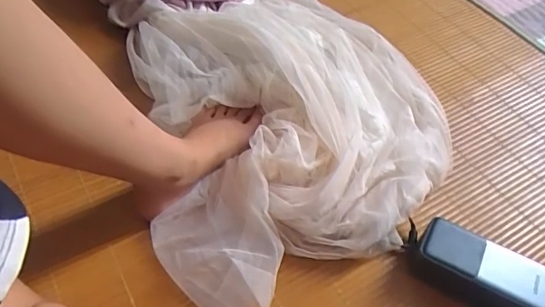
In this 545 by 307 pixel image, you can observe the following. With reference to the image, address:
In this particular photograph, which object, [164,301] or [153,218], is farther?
[153,218]

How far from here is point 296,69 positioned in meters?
0.564

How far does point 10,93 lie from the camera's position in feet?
0.891

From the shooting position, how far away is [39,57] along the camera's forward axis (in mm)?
285

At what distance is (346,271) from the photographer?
18.88 inches

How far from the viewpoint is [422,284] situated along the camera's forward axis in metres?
0.471

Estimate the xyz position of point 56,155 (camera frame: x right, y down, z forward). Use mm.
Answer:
(-154, 1, 336)

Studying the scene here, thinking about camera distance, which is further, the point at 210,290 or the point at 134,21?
the point at 134,21

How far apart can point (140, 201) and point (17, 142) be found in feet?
0.627

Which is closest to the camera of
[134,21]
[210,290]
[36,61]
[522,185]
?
[36,61]

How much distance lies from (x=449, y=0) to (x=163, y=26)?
49.1 cm

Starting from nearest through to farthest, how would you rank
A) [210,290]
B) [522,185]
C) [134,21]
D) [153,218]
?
[210,290]
[153,218]
[522,185]
[134,21]

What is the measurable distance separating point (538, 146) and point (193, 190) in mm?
453

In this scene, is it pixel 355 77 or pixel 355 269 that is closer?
pixel 355 269

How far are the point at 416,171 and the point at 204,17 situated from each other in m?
0.349

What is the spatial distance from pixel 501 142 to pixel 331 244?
0.295m

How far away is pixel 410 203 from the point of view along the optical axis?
47.8cm

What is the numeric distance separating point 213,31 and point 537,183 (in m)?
0.453

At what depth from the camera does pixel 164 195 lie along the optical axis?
47.6cm

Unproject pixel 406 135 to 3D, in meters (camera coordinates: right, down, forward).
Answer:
(0.152, -0.021, 0.518)

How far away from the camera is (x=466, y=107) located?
2.072 feet

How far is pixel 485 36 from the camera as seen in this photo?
2.381 feet

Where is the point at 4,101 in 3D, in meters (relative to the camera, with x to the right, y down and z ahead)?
(-0.153, -0.030, 0.270)
